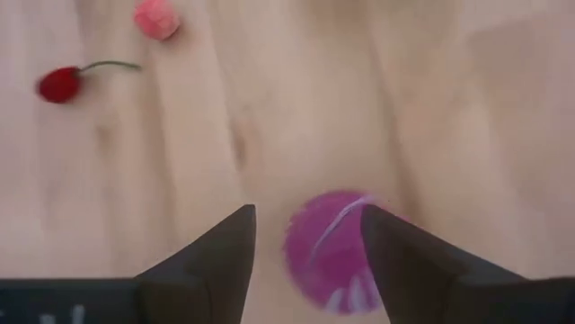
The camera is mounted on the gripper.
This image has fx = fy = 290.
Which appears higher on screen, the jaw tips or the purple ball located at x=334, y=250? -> The jaw tips.
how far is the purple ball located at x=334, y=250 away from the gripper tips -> 1.6 inches.
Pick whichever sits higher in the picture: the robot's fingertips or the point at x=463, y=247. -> The robot's fingertips.
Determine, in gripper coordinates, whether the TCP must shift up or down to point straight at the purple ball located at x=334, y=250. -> Down.
